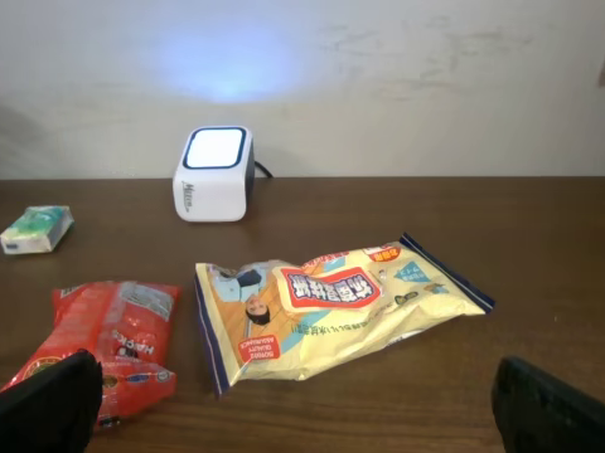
what depth is pixel x=52, y=321 at 365 millimetres
depth of pixel x=301, y=283 330 millimetres
Is pixel x=501, y=247 at a shallower depth than pixel x=445, y=160? Yes or no? yes
Which object, pixel x=351, y=422 or pixel x=465, y=234, has more distance to the camera? pixel x=465, y=234
Tell me how far into the scene pixel x=148, y=433 sits, measured from the camera. 266 millimetres
How far off is pixel x=465, y=234 from pixel x=148, y=433? 370 millimetres
